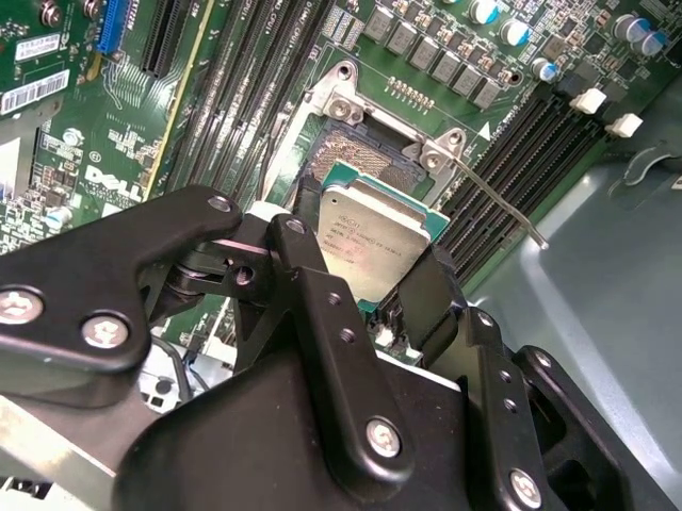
The z-distance from the camera to point (575, 441) is 97 mm.
A straight line from point (130, 265) to point (525, 97) would be 166 mm long.
Comparing point (31, 285) with point (147, 211), the object at greater depth is point (147, 211).
Measured from the camera, point (624, 164) is 180 mm away.
Seen from the camera, point (613, 119) lies at a depth of 162 mm.
